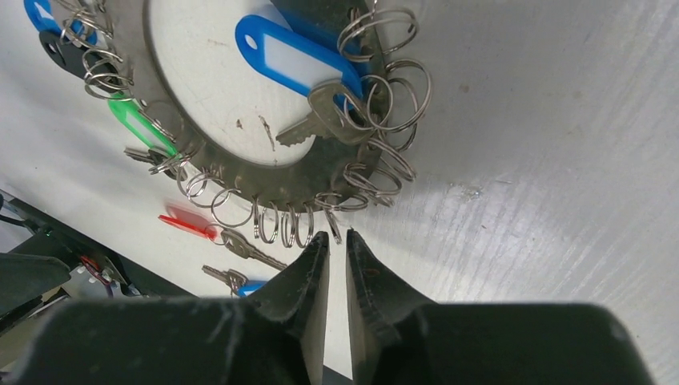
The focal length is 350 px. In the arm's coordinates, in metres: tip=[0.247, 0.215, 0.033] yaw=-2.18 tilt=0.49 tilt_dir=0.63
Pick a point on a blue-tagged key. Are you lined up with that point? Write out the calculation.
Blue-tagged key: pixel (293, 60)
Where the gripper would land: (353, 212)
Offset right in the picture ≈ -0.021 m
Offset up in the picture ≈ 0.069 m
Picture right, in the arm's axes = (cos(yaw), sin(yaw)) = (cos(-2.18), sin(-2.18)) = (-0.572, -0.820)
Picture up, in the arm's axes = (-sin(yaw), cos(yaw)) = (0.820, -0.572)
Move = offset right * picture right + offset up * picture up = -0.021 * (-0.572, -0.820) + 0.069 * (0.820, -0.572) = (0.069, -0.022) m
New position = tip + move = (0.247, 0.215) + (0.069, -0.022) = (0.316, 0.193) m
Distance to move = sqrt(0.069^2 + (-0.022)^2) = 0.072 m
Lined up (within 0.02 m)? 0.072 >= 0.02, so no
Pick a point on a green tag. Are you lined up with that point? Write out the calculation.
Green tag: pixel (123, 108)
Where the gripper would land: (353, 212)
Offset right in the picture ≈ -0.144 m
Offset up in the picture ≈ 0.021 m
Picture right, in the arm's axes = (cos(yaw), sin(yaw)) = (cos(-2.18), sin(-2.18)) = (-0.572, -0.820)
Picture up, in the arm's axes = (-sin(yaw), cos(yaw)) = (0.820, -0.572)
Move = offset right * picture right + offset up * picture up = -0.144 * (-0.572, -0.820) + 0.021 * (0.820, -0.572) = (0.100, 0.106) m
New position = tip + move = (0.247, 0.215) + (0.100, 0.106) = (0.347, 0.321) m
Distance to move = sqrt(0.100^2 + 0.106^2) = 0.146 m
Lined up (within 0.02 m)? 0.146 >= 0.02, so no
